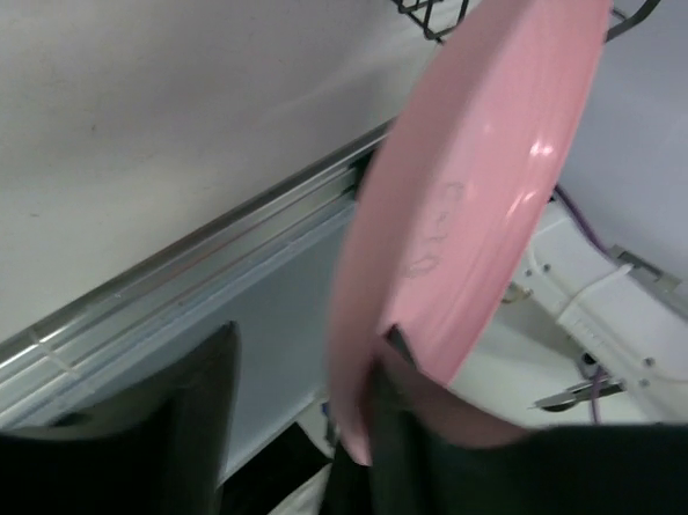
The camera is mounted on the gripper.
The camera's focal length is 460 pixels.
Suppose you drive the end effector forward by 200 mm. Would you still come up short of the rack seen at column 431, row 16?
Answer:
yep
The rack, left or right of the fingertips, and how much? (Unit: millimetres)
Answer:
right 98 mm
